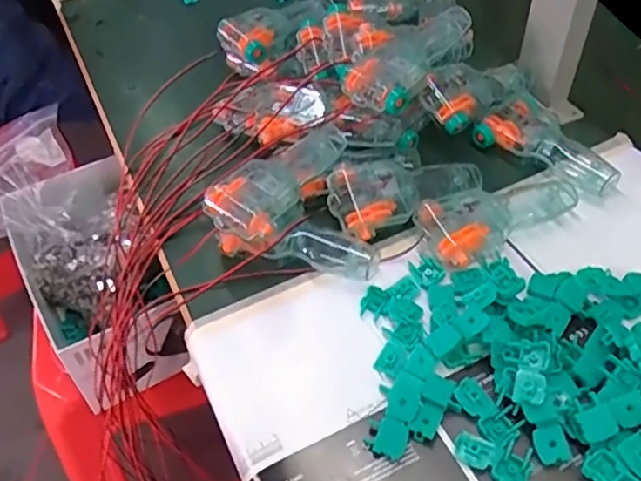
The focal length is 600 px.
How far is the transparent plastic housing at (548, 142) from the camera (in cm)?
51.3
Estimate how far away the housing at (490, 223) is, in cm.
46.6
